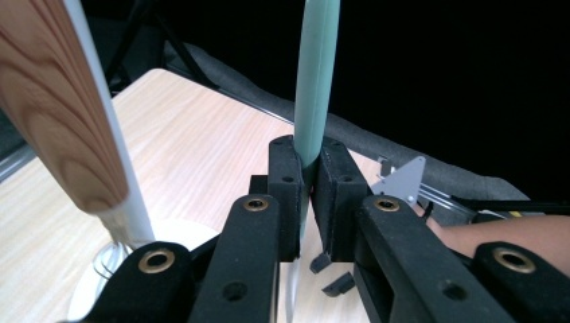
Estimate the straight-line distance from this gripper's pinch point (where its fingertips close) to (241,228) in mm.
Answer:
51

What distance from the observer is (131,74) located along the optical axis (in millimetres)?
980

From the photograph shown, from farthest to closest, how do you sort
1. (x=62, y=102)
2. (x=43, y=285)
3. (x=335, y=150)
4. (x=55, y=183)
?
(x=55, y=183) → (x=43, y=285) → (x=335, y=150) → (x=62, y=102)

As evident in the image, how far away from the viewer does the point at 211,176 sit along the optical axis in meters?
0.500

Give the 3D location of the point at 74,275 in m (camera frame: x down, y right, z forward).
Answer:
(0.144, -0.267, 0.367)

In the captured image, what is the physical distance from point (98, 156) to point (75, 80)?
1.19 inches

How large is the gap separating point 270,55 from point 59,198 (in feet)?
3.872

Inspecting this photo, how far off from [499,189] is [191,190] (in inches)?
65.00

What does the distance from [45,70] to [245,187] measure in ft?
1.430

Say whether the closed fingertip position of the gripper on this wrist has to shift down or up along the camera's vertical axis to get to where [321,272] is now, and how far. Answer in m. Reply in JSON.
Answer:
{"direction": "down", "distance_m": 0.165}

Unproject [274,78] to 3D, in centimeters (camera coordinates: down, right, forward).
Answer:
(-42.9, -5.2, 150.8)

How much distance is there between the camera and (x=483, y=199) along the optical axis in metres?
1.449

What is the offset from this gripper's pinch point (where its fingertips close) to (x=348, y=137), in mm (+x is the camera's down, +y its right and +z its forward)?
(-123, 315, 1372)

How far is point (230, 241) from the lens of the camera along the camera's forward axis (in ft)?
0.205

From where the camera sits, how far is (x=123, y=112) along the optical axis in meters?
0.544

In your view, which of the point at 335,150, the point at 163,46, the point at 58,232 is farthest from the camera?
the point at 163,46

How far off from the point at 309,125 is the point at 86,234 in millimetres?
431

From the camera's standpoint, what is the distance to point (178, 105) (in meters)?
0.584

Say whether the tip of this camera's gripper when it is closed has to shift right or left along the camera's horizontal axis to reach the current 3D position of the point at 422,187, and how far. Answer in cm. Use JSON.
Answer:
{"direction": "right", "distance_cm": 67.0}

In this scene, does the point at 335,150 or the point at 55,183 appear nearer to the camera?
the point at 335,150

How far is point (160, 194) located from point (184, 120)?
0.551 feet

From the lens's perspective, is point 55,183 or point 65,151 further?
point 55,183

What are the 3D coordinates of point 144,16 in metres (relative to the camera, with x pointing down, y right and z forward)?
(-0.355, -0.344, 0.711)

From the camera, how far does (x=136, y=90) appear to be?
0.585m

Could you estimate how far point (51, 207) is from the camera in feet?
1.349

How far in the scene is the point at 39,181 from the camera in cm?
43.2

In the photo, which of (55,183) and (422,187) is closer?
(55,183)
